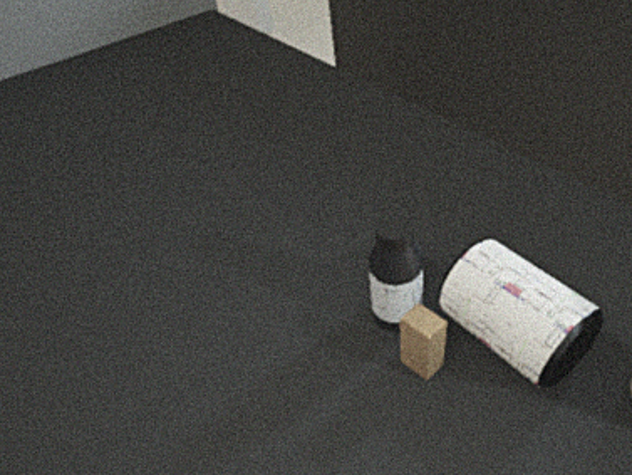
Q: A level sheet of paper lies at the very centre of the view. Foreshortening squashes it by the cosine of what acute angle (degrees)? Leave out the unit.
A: 48
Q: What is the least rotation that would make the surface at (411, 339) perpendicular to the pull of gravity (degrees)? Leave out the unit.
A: 90
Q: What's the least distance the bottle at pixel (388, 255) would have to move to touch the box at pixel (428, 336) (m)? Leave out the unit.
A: 0.018
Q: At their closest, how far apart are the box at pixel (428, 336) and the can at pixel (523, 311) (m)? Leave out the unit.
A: 0.026
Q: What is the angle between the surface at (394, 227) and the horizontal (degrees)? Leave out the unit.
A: 0
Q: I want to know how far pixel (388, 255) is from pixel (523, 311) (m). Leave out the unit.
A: 0.109
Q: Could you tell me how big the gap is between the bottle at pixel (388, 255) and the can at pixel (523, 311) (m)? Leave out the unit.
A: 0.015
